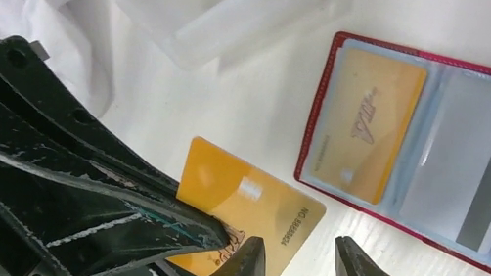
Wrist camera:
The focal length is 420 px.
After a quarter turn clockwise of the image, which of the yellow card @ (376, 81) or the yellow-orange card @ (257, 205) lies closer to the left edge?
The yellow-orange card
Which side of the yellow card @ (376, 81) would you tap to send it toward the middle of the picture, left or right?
Right
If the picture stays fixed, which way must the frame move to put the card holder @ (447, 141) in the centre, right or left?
Right
